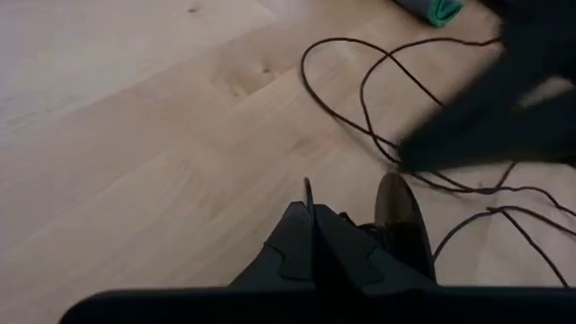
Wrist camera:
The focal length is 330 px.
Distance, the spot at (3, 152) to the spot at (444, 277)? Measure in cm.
22.8 centimeters

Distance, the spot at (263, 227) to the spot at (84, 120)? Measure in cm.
10.3 centimeters

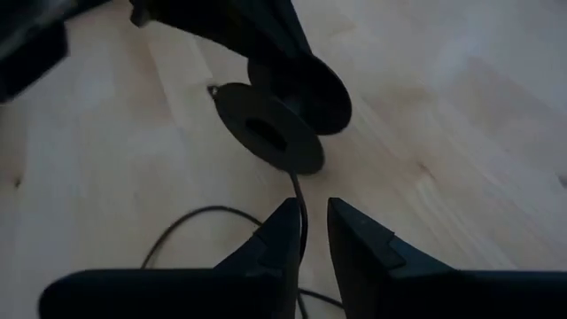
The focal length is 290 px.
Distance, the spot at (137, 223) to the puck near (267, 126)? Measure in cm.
10.9 centimeters

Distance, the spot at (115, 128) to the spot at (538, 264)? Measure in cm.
29.1 centimeters

